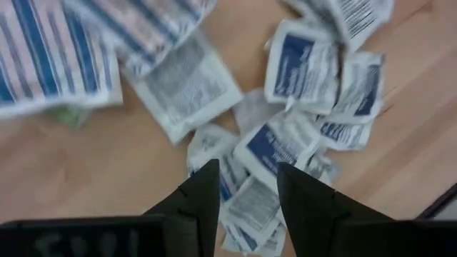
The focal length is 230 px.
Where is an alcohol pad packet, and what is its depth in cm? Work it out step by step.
Pixel: (188, 91)
Edges: (147, 109), (220, 60)
Span in the image = √((220 - 147)² + (109 - 60)²) = 88 px
Actual span ≈ 5.0 cm
Distance = focal length · actual span / span in the image = 230 · 5.0 / 88 = 13.1 cm
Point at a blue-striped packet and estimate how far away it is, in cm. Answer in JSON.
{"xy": [59, 68], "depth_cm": 10.9}
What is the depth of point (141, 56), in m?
0.119
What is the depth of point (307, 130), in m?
0.153
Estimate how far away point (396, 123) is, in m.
0.190
